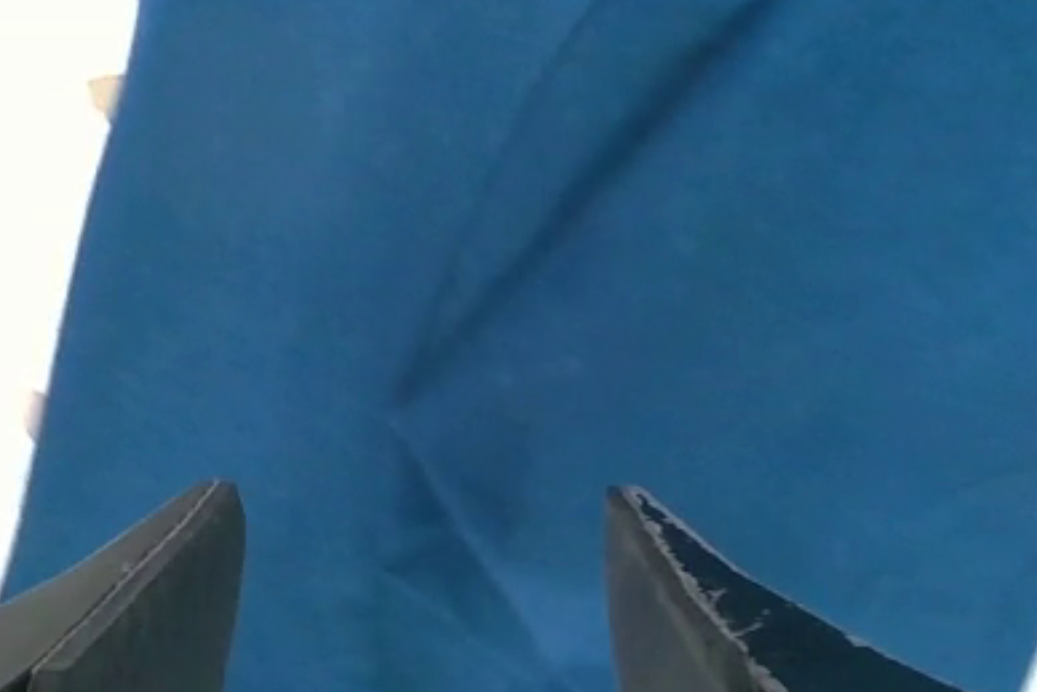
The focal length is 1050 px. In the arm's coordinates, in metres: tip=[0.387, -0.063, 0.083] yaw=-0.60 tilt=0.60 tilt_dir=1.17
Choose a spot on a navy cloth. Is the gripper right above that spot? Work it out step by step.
Navy cloth: pixel (717, 97)
Where the gripper would land: (475, 372)
Offset right in the image ≈ 0.045 m
Offset up in the image ≈ 0.055 m
Image right, in the arm's axes = (cos(yaw), sin(yaw)) = (cos(-0.60), sin(-0.60)) = (0.825, -0.565)
Image up, in the arm's axes = (-sin(yaw), cos(yaw)) = (0.565, 0.825)
Move = offset right × image right + offset up × image up = 0.045 × (0.825, -0.565) + 0.055 × (0.565, 0.825) = (0.068, 0.020) m
Goal = tip + move = (0.387, -0.063) + (0.068, 0.020) = (0.455, -0.043) m
Length of the move = √(0.068² + 0.020²) = 0.071 m
Lined up (within 0.02 m)? 0.071 ≥ 0.02, so no
